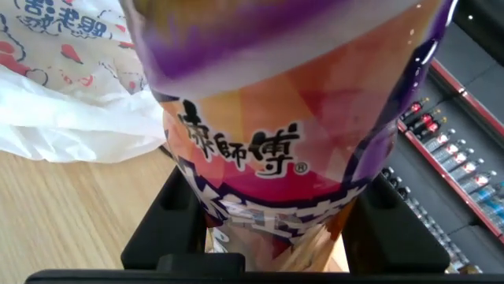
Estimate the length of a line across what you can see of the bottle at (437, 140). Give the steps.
True size ≈ 22.0 cm
Opposite edges: (426, 148), (454, 130)
Size in the image = √((454 − 426)² + (148 − 130)²) = 33 px
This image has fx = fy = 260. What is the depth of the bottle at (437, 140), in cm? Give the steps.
Distance = focal length × true size / size in the image = 260 × 22.0 / 33 = 173.3 cm
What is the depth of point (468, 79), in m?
1.621
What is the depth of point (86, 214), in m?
0.195
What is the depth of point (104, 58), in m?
0.302
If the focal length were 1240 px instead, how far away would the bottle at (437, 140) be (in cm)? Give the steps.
Distance = focal length × true size / size in the image = 1240 × 22.0 / 33 = 826.7 cm
